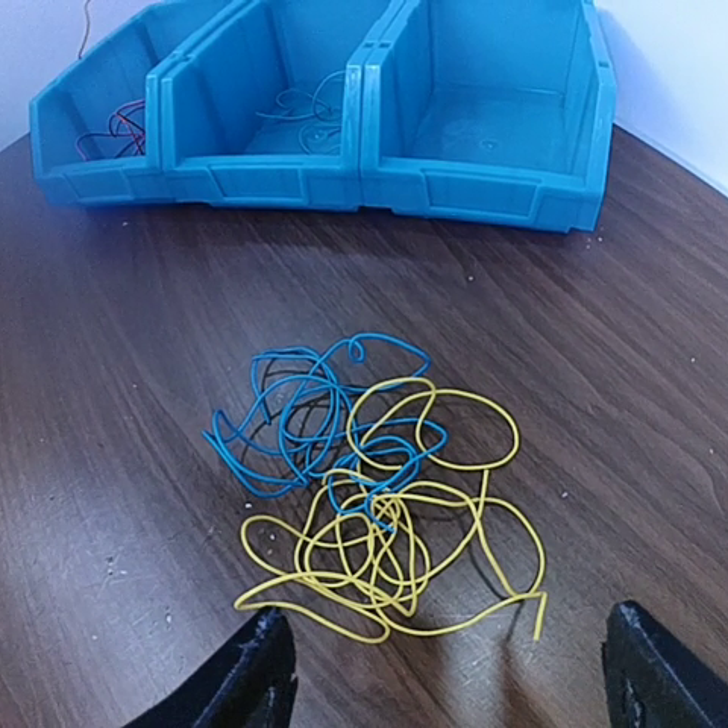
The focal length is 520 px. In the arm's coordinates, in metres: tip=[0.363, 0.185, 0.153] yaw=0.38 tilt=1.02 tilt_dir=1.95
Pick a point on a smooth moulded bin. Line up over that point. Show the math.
Smooth moulded bin: at (246, 143)
Where the gripper would land: (447, 656)
Error right in the image ≈ -0.175 m
Error up in the image ≈ 0.387 m
Image right, in the arm's axes = (cos(yaw), sin(yaw)) = (cos(0.38), sin(0.38)) = (0.929, 0.371)
Image up, in the arm's axes = (-sin(yaw), cos(yaw)) = (-0.371, 0.929)
Move = error right · image right + error up · image up = -0.175 · (0.929, 0.371) + 0.387 · (-0.371, 0.929) = (-0.306, 0.295) m
Target = tip + move = (0.363, 0.185) + (-0.306, 0.295) = (0.057, 0.480) m
Distance to move = √((-0.306)² + 0.295²) = 0.425 m
Already lined up (within 0.02 m)? 0.425 ≥ 0.02, so no
